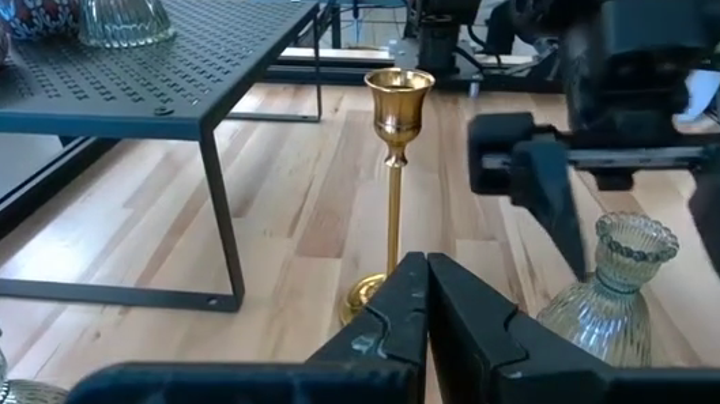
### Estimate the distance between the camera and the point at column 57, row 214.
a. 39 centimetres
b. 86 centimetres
a.

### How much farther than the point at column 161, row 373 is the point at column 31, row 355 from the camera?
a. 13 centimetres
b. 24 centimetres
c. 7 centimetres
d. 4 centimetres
b.

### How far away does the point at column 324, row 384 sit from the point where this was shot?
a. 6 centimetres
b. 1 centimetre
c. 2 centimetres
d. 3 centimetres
d.

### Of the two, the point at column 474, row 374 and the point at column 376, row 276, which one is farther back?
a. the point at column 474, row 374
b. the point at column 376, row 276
b.

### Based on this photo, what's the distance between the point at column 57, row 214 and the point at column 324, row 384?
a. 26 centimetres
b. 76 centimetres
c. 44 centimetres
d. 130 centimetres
c.

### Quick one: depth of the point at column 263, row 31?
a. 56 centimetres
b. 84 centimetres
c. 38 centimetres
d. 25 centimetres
c.

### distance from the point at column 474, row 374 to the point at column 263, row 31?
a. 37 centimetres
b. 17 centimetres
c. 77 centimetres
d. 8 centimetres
a.

